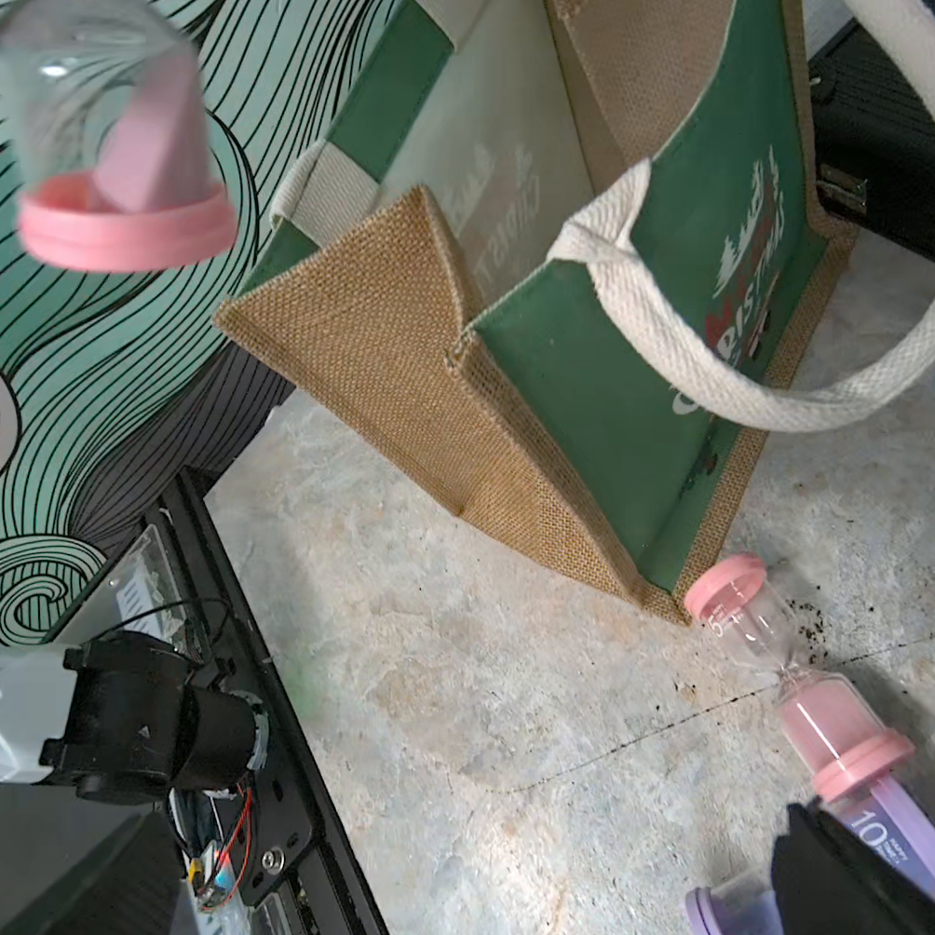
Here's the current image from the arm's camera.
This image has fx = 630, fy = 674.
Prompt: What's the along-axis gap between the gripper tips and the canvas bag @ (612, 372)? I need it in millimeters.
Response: 164 mm.

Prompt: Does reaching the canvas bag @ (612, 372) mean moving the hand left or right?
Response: Right.

